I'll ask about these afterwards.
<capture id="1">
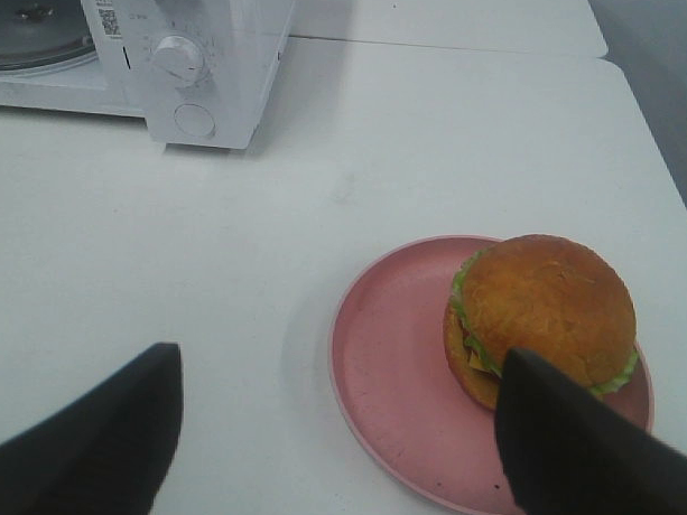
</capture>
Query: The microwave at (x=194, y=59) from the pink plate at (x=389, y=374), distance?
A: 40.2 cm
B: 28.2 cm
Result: B
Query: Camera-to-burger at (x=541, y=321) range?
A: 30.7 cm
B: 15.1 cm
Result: A
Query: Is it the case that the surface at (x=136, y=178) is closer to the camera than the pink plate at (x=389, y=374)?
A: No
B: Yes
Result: A
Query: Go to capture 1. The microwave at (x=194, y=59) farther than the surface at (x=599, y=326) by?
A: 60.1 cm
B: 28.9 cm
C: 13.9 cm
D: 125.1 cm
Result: C
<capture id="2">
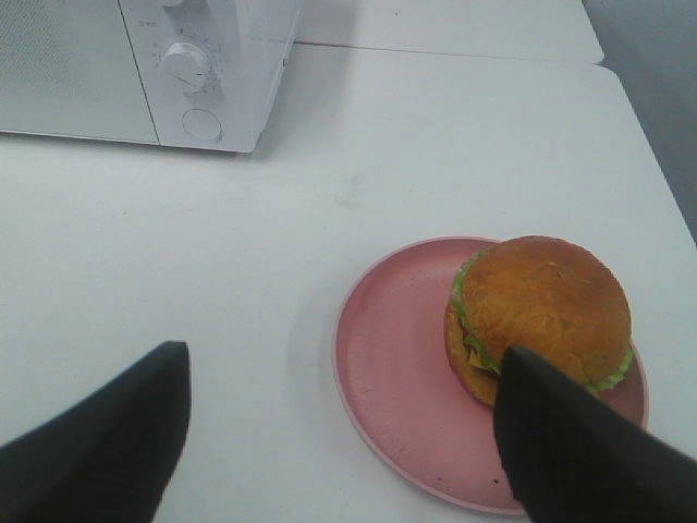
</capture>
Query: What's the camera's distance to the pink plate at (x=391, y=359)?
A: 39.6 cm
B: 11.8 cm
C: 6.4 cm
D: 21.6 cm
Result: A
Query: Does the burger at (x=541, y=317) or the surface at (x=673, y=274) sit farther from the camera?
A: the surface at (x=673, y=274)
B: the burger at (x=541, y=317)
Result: A
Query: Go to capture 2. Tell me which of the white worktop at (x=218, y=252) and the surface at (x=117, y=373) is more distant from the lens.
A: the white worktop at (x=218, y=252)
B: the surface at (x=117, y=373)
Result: A
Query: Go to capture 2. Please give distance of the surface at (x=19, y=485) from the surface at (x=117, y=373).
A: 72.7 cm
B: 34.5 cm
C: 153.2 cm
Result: B
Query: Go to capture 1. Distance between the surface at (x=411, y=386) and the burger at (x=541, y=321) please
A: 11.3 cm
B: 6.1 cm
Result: A
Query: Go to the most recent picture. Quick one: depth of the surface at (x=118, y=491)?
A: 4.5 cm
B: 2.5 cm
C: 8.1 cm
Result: C
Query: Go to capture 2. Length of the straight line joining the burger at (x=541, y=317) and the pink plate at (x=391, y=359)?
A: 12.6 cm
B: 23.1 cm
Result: A
